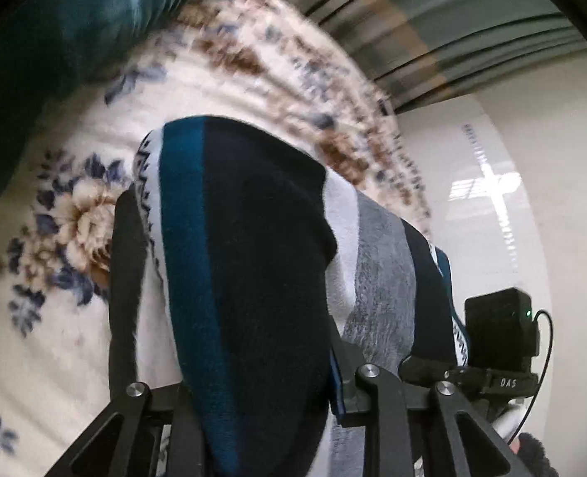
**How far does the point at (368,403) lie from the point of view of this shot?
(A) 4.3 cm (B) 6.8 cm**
B

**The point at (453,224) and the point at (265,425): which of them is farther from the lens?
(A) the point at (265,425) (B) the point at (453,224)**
B

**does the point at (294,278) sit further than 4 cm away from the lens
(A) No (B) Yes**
B

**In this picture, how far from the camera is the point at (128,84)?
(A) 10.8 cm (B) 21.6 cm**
B

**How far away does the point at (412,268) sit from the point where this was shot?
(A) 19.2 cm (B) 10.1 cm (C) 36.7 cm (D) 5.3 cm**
A

